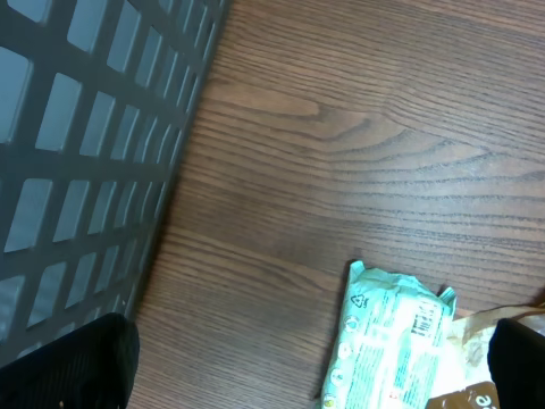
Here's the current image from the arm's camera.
Input: Estimate how far the teal packet near (395, 319) sits to the left or right of the gripper tips. I need it in centimetres. Reply in plain English.
Output: Looks like 6.2 centimetres right.
Input: How far ahead of your fingertips is the teal packet near (395, 319), counting only the way the gripper faces, in centimetres? Reply in plain English.
Output: Looks like 12.5 centimetres.
